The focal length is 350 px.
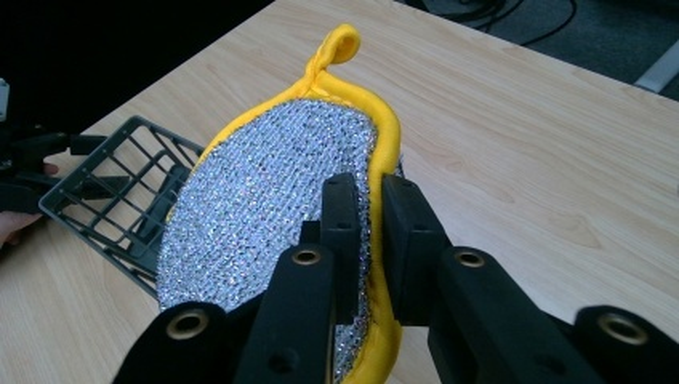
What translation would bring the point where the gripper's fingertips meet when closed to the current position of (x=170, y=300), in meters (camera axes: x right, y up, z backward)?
(-0.067, -0.031, -0.007)

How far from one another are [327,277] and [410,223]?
25 mm

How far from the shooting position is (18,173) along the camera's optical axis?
1.007 ft

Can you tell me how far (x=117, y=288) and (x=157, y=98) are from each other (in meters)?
0.25

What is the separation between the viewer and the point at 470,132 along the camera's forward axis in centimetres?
33.3

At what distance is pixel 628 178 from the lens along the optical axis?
28.1cm

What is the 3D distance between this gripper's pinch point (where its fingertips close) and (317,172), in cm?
2.2

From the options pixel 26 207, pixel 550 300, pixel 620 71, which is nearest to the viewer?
pixel 550 300

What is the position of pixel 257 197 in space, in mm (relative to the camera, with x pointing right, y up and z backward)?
(-29, -2, -123)

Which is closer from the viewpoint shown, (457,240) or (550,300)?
(550,300)

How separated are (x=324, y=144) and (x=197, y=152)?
0.15m

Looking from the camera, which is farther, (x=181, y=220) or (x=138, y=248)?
(x=138, y=248)

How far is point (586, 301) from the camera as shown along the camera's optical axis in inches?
9.40

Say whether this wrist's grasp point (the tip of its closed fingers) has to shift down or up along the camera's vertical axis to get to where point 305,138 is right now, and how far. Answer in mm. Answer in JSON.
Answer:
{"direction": "up", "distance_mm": 26}

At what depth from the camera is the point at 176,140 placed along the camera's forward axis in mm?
254

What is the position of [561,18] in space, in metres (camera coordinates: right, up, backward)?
(0.863, 0.673, -1.340)

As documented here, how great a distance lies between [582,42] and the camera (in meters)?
1.25

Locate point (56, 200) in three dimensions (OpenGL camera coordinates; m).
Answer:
(-0.200, -0.007, -0.245)

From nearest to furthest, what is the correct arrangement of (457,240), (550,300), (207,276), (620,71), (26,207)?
1. (207,276)
2. (550,300)
3. (457,240)
4. (26,207)
5. (620,71)

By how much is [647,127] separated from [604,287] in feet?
0.53

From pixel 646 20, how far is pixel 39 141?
5.824 feet

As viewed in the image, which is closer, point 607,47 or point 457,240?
point 457,240

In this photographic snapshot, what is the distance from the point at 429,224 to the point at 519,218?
0.24 m

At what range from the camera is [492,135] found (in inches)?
12.86

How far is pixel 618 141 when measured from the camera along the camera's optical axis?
0.986ft

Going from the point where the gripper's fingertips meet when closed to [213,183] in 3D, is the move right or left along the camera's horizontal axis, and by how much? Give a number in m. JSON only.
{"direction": "left", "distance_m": 0.057}

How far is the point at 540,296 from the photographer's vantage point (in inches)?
9.66
